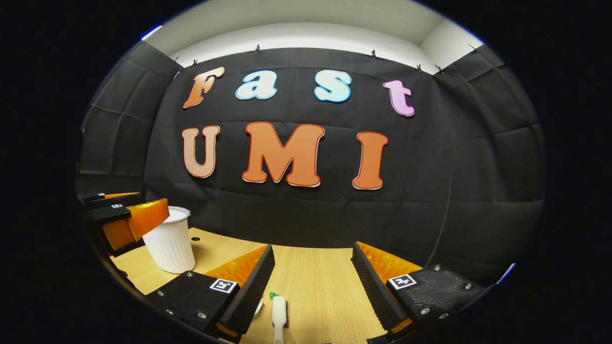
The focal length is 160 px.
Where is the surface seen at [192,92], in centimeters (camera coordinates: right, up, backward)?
(-69.9, 55.9, -67.6)

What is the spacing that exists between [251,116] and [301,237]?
27.48 inches

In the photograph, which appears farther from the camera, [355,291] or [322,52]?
[322,52]

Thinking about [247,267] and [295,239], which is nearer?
[247,267]

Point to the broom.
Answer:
[279, 314]

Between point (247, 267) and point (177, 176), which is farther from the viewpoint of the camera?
point (177, 176)

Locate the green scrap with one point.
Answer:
[273,295]

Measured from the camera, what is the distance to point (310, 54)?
0.671m

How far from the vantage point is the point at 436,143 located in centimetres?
67.0

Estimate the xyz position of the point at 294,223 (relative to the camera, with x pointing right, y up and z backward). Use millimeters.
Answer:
(-55, -271, -707)

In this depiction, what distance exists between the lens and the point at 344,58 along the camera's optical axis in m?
0.670

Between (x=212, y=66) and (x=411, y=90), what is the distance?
4.075 ft

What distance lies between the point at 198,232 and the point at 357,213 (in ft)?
2.995

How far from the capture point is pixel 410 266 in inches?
3.03

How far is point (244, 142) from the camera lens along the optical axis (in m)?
0.688

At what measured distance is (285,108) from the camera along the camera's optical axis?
0.677m

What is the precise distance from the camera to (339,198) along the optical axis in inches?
27.26

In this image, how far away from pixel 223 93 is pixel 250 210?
2.313 ft

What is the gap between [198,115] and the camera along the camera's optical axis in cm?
67.9
